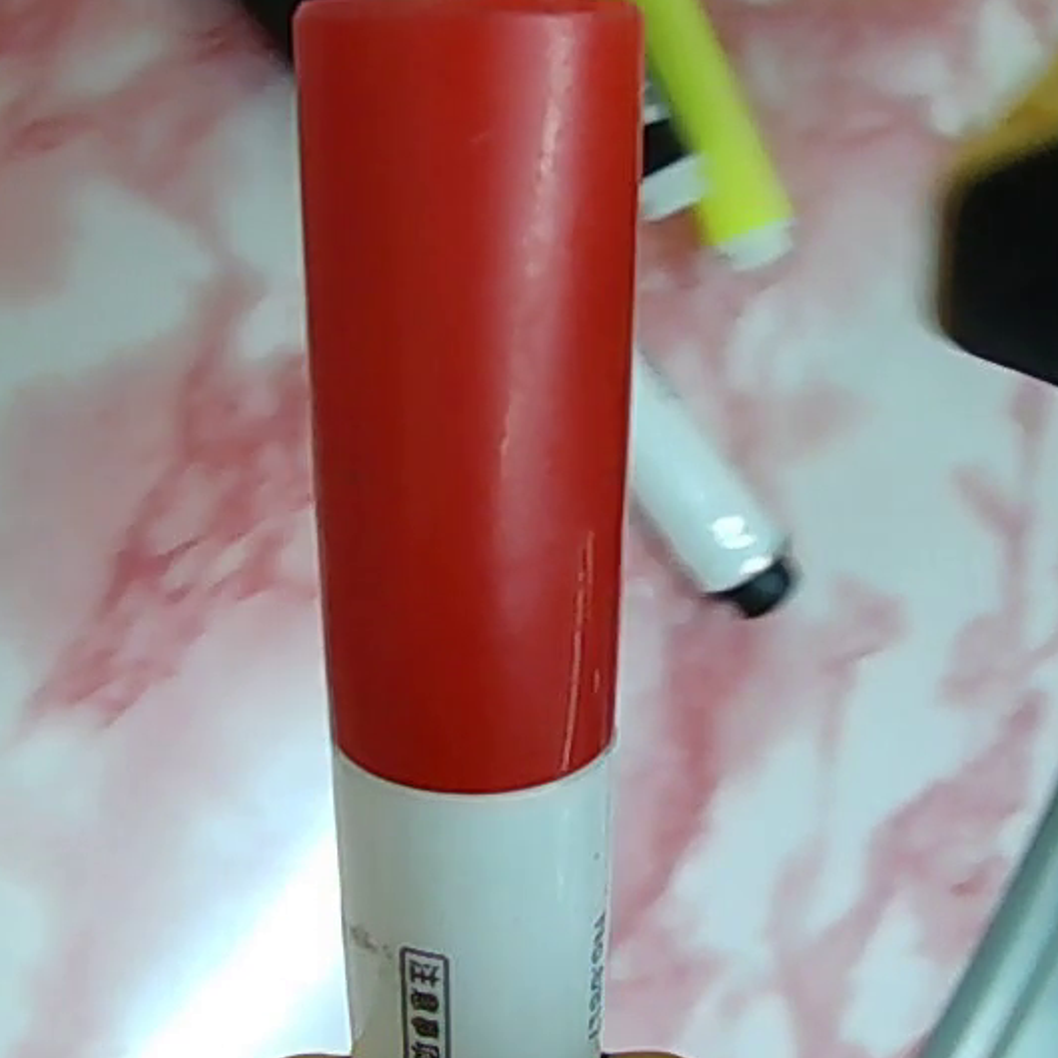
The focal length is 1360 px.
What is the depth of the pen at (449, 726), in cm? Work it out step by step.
True size ~ 1.4 cm
Edge pixels: (332, 726), (611, 726)
Apparent size = 611 - 332 = 279 px
Distance = focal length * true size / apparent size = 1360 * 1.4 / 279 = 6.8 cm
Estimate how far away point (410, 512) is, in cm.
6.1
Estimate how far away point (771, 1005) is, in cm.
22.5
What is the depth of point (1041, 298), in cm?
11.3
